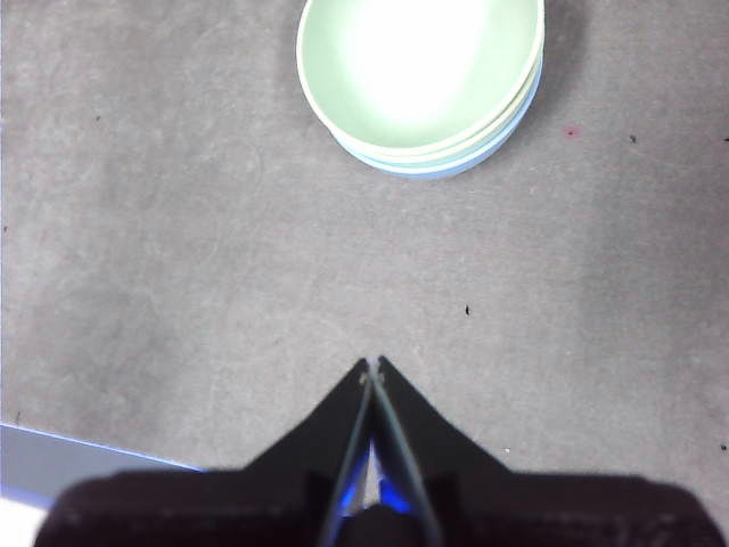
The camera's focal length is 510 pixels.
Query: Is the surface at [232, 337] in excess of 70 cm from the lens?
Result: no
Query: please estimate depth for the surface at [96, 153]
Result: approximately 43.0 cm
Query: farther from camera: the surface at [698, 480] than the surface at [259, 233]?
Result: no
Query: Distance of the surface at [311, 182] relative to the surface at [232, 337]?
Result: approximately 12.5 cm
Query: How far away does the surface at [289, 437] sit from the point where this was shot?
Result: approximately 9.0 cm
